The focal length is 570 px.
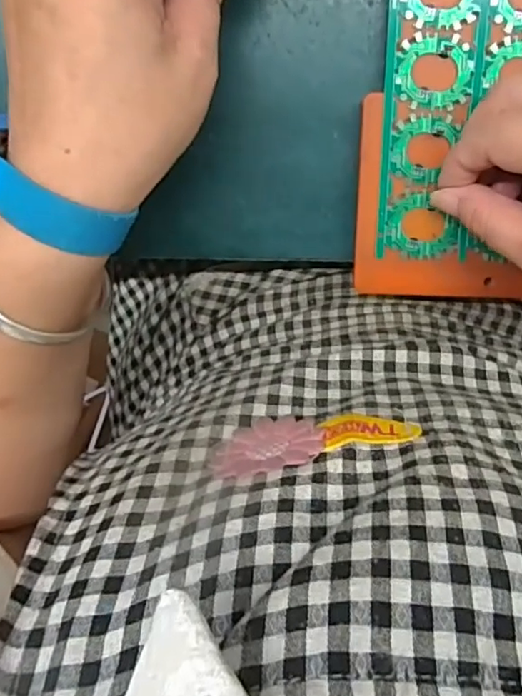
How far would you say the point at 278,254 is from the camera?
28.1 centimetres

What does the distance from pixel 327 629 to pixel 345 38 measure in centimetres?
22.9

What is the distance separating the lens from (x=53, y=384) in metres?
0.260

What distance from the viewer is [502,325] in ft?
1.013

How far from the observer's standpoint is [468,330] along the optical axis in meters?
0.299

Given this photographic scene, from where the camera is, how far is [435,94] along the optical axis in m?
0.230

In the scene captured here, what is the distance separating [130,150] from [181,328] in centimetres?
18.2

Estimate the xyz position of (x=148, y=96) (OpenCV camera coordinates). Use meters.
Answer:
(-0.037, -0.082, 0.180)

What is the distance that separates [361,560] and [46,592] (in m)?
0.094

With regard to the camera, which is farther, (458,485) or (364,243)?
(364,243)

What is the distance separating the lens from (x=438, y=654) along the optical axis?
136mm

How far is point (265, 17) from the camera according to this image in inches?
9.48

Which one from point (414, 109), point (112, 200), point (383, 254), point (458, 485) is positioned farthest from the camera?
point (383, 254)

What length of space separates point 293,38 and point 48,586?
229mm

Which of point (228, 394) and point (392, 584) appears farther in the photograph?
point (228, 394)

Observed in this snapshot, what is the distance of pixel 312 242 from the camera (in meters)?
0.275

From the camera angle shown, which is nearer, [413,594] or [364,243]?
[413,594]

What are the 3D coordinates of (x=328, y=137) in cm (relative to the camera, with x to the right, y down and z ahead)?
(3.2, -10.1, 25.6)

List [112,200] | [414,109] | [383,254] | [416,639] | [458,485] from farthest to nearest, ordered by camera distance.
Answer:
[383,254]
[414,109]
[112,200]
[458,485]
[416,639]

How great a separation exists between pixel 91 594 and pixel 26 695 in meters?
0.024

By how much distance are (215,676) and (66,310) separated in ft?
0.483

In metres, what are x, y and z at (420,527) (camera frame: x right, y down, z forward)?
(0.043, 0.047, 0.157)

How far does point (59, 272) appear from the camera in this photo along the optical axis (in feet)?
0.686
